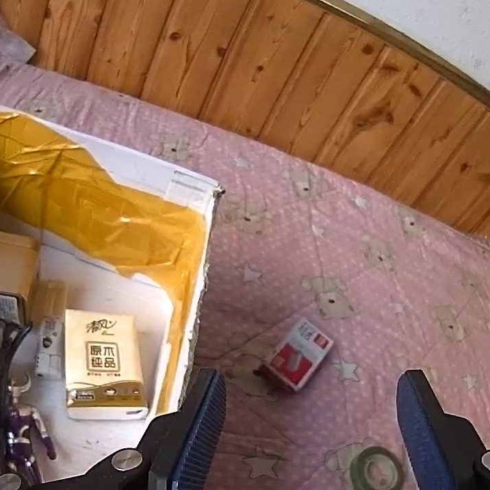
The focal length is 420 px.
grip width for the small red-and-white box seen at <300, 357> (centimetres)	4
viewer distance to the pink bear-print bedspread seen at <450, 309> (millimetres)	536
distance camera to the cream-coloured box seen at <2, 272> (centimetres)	23
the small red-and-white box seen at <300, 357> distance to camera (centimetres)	35
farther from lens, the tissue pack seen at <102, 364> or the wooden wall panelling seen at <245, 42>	wooden wall panelling
